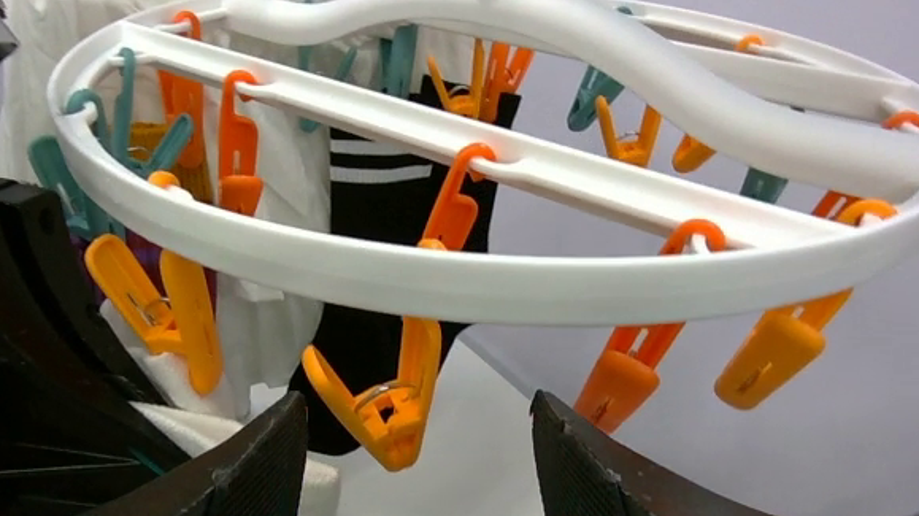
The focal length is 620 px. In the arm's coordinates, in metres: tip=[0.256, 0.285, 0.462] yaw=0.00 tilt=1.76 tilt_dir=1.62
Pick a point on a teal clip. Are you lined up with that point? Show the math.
Teal clip: at (394, 50)
Spot straight below the gripper: (417, 412)
Gap right in the picture: about -0.016 m
Gap up in the picture: about 0.298 m
Picture right, in the arm's axes = (cos(yaw), sin(yaw)) = (cos(0.00), sin(0.00)) = (1.000, 0.000)
Picture up, in the arm's axes = (-sin(yaw), cos(yaw)) = (0.000, 1.000)
Move = gap right * picture right + gap up * picture up = -0.016 * (1.000, 0.000) + 0.298 * (0.000, 1.000) = (-0.016, 0.298) m
Goal = tip + move = (0.256, 0.285) + (-0.016, 0.298) = (0.240, 0.583) m
Distance to move = sqrt((-0.016)^2 + 0.298^2) = 0.298 m
Lined up (within 0.02 m)? 0.298 >= 0.02, so no
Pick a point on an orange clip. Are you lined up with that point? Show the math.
Orange clip: at (624, 378)
Spot straight below the gripper: (417, 412)
Gap right in the picture: about 0.051 m
Gap up in the picture: about 0.011 m
Picture right, in the arm's axes = (cos(yaw), sin(yaw)) = (cos(0.00), sin(0.00)) = (1.000, 0.000)
Picture up, in the arm's axes = (-sin(yaw), cos(yaw)) = (0.000, 1.000)
Move = gap right * picture right + gap up * picture up = 0.051 * (1.000, 0.000) + 0.011 * (0.000, 1.000) = (0.051, 0.011) m
Goal = tip + move = (0.256, 0.285) + (0.051, 0.011) = (0.307, 0.296) m
Distance to move = sqrt(0.051^2 + 0.011^2) = 0.052 m
Lined up (within 0.02 m)? 0.052 >= 0.02, so no
